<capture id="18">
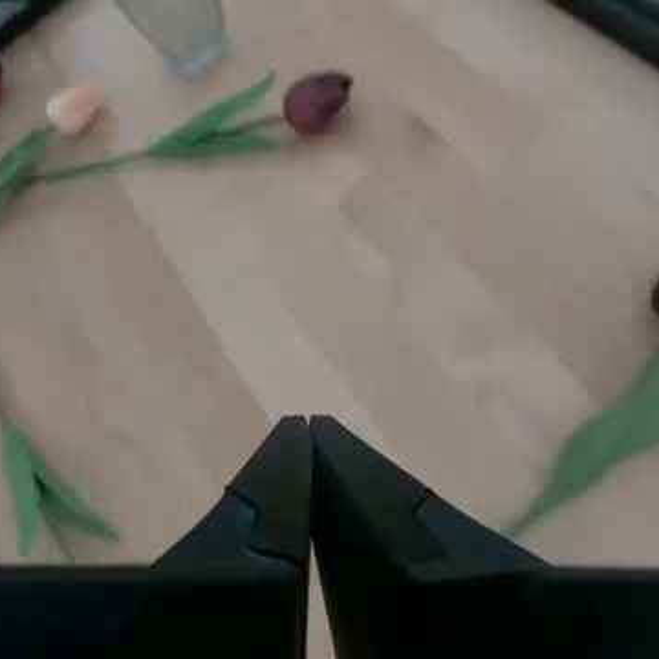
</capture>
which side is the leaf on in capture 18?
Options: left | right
left
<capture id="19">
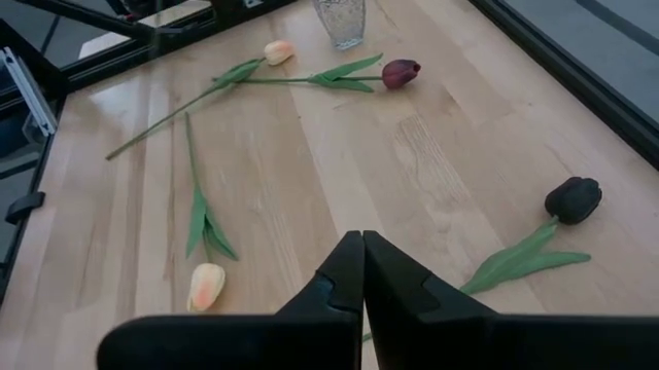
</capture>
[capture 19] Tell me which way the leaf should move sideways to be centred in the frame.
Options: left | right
left
